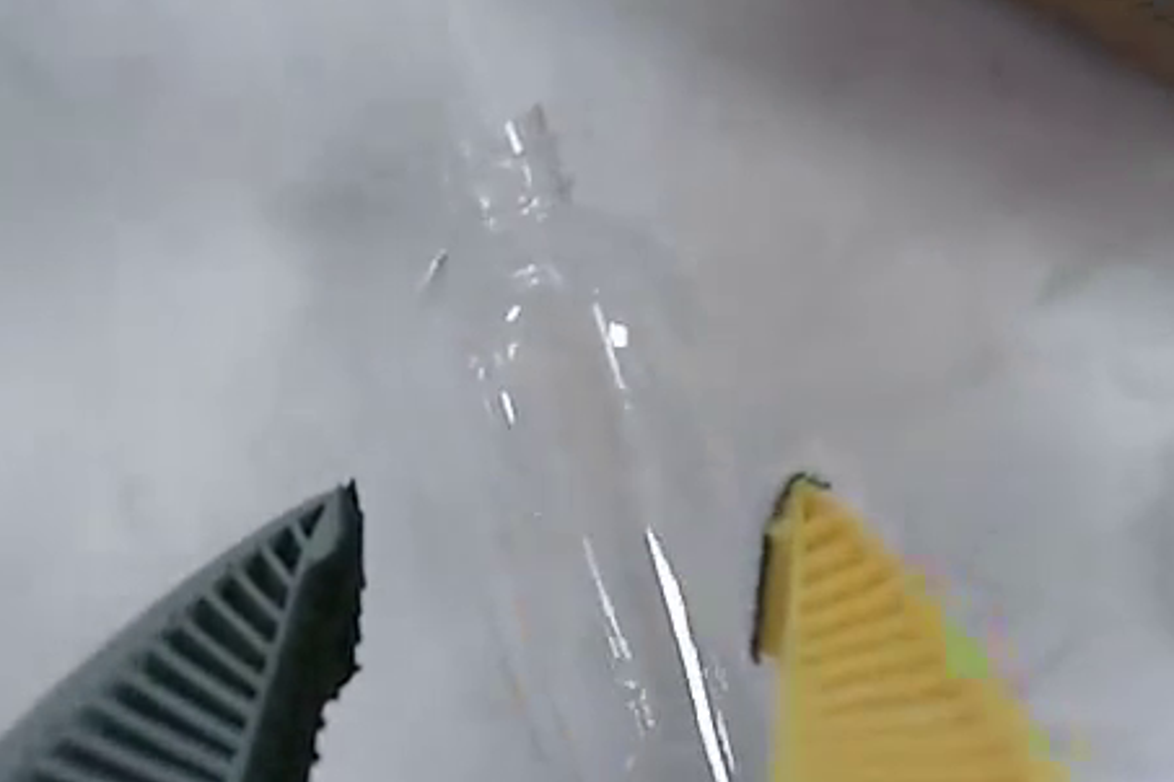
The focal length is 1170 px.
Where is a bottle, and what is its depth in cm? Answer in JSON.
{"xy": [548, 299], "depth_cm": 18.6}
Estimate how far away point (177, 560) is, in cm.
18.5
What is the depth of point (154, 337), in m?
0.181
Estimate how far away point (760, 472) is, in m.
0.193
